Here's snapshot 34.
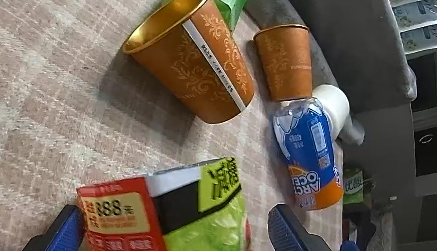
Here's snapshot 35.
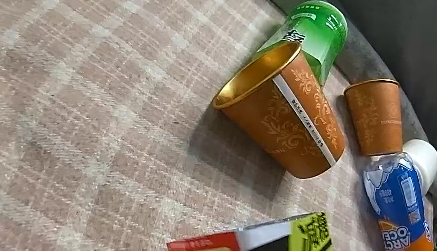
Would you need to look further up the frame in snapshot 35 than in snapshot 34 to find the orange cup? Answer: No
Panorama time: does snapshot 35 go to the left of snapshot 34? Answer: Yes
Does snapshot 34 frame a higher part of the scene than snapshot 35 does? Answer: No
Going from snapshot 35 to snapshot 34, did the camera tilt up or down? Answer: Down
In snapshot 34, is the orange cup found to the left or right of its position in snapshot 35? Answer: Left
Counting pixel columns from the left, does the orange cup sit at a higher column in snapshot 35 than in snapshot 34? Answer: Yes
